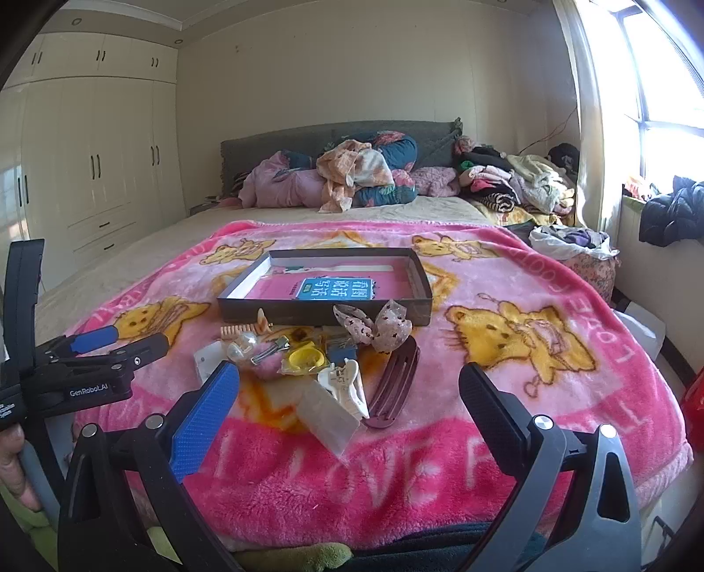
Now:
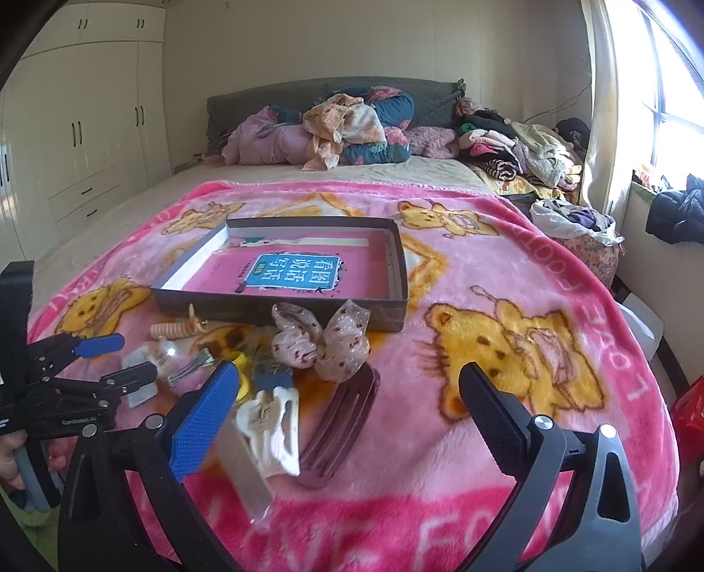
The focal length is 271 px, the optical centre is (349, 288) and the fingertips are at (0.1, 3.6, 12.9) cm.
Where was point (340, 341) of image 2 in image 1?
[390, 323]
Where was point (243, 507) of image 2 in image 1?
[326, 448]
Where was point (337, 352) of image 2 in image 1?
[389, 330]
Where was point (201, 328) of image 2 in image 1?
[268, 329]
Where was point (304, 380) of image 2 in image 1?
[362, 358]
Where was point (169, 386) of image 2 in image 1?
[252, 365]
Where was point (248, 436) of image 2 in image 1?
[330, 390]
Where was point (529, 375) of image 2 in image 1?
[528, 345]
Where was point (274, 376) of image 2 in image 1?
[343, 350]
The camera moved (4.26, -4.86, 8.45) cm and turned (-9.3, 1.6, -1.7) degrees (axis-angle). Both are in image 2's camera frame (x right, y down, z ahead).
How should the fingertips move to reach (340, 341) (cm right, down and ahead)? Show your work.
Same point in image 1: (390, 323)
Lens distortion: small
With the camera's turn undone = (390, 323) rotated by (9.3, -1.6, 1.7) degrees = (382, 280)
Shift in y = 280 - 341 = -61 px
Pixels from centre = 280 - 288 = -8 px
Depth = (focal length * move down - pixels from centre * move ahead) / shift = (271 * (-4.86) - (-8) * 8.45) / (-61) = (-1317.06 - (-67.6)) / (-61) = -1249.46 / (-61) = 20.5 cm
Right of the camera = (x - centre x) * depth / focal length = (340 - 349) * 20.5 / 271 = -0.7 cm
Down from the camera = (y - centre y) * depth / focal length = (341 - 288) * 20.5 / 271 = 4.0 cm
From the fingertips = (right, down, depth) - fingertips = (-0.7, 4.0, 20.5) - (0.1, 3.6, 12.9) = (-0.8, 0.4, 7.6) cm
Between the fingers? no
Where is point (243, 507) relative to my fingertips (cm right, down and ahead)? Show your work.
Same point in image 1: (326, 448)
Lens distortion: too large to triangulate
Depth by eye: about 12.7 cm
Right of the camera: about -7.1 cm
Down from the camera: about 14.7 cm
From the fingertips = (right, down, depth) - fingertips = (-7.1, 14.7, 12.7) - (0.1, 3.6, 12.9) = (-7.2, 11.1, -0.2) cm
Between the fingers? no
